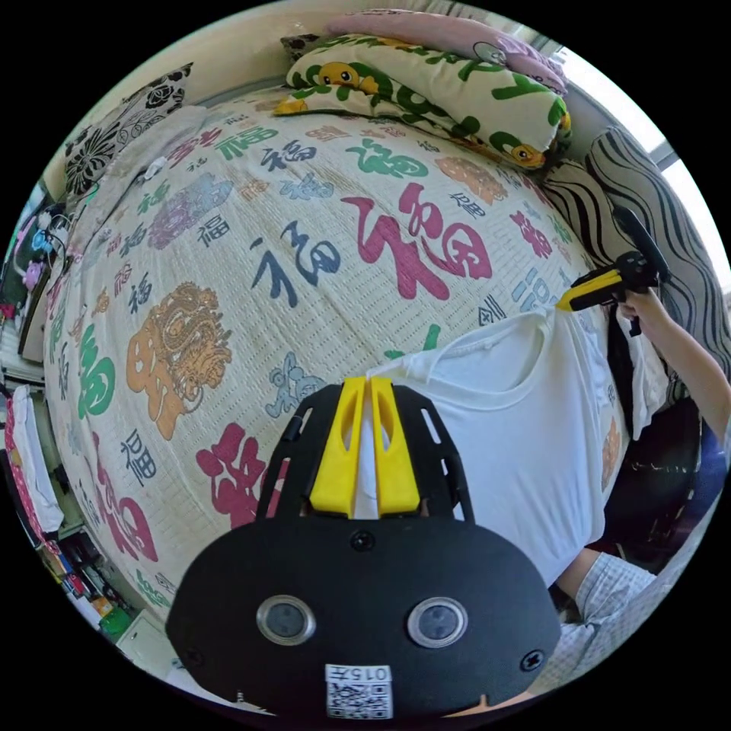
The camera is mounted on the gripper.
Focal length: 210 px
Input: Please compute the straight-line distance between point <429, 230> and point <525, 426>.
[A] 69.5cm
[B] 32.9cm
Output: [B]
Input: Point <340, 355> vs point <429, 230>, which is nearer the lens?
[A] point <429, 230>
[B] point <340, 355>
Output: [B]
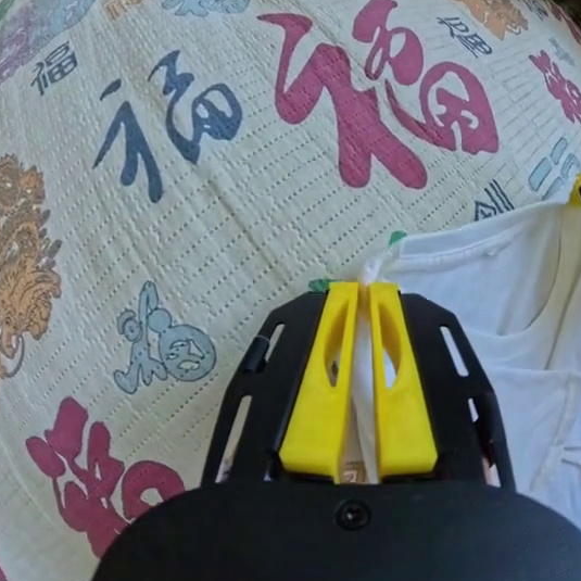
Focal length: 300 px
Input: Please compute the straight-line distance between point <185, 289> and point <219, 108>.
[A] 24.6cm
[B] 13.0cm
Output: [B]
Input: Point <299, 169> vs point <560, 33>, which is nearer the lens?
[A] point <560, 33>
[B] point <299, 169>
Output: [B]
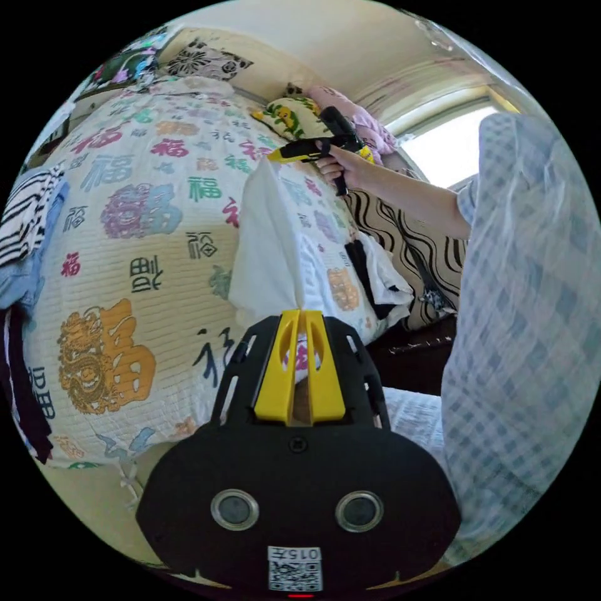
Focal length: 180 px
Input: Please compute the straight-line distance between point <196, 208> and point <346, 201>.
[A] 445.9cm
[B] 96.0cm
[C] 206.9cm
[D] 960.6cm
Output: [B]
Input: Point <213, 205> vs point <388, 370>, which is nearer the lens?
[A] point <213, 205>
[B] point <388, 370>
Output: [A]
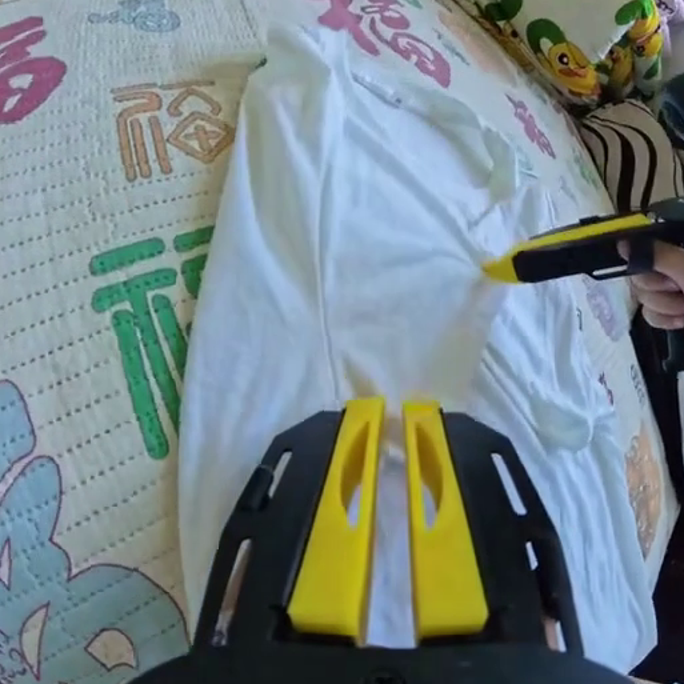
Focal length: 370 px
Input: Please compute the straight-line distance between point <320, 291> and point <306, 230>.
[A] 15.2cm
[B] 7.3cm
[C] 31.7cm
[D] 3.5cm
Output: [D]
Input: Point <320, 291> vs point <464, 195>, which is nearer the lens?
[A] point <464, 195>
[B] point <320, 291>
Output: [B]
